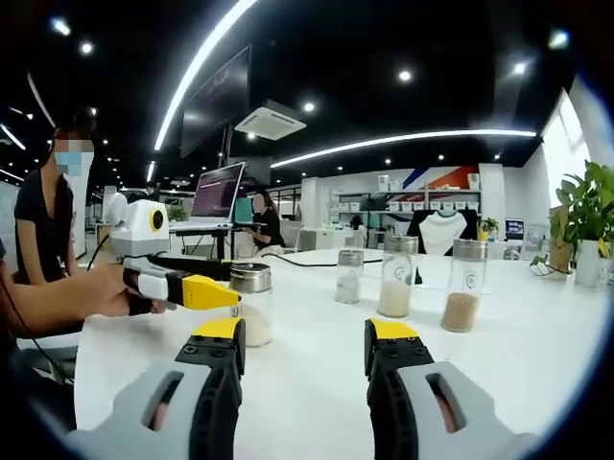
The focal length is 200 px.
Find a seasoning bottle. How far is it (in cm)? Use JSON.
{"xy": [399, 248], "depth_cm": 26.0}
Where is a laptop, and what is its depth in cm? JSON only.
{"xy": [218, 186], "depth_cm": 78.2}
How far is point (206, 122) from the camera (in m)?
0.710
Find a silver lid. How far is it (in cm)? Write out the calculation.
Location: (250, 278)
Edges: (230, 277), (271, 277)
Size in pixels = 271 - 230 = 41 px
True size ≈ 4.0 cm
Depth = focal length · true size / size in pixels = 200 · 4.0 / 41 = 19.5 cm
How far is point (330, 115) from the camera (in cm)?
332.7
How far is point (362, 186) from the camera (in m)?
5.520
